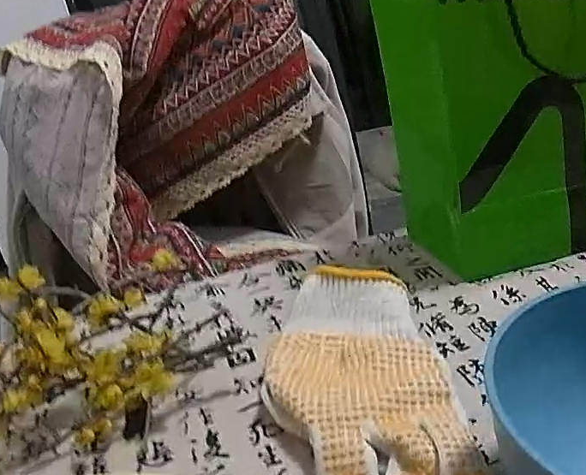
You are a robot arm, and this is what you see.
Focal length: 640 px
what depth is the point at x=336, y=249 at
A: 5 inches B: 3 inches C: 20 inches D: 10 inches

C

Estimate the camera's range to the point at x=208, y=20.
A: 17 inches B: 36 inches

B

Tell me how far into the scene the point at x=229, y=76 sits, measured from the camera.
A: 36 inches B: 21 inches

A

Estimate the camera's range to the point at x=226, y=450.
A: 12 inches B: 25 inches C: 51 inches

A

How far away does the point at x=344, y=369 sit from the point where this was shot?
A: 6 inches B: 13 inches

B

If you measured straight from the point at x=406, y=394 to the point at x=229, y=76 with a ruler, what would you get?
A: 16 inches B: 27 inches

B

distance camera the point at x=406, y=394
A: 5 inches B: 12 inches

B

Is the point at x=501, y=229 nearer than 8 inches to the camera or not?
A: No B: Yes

A

